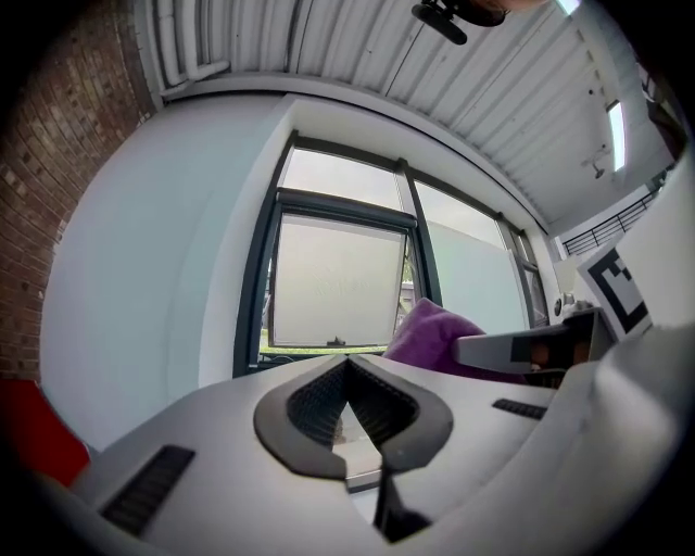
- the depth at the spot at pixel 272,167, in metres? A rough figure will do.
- 0.70 m
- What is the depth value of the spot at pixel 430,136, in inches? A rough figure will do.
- 40 in
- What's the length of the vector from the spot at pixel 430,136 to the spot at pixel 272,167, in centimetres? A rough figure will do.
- 125 cm
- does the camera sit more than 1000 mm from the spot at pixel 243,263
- no
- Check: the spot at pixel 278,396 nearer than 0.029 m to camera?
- no
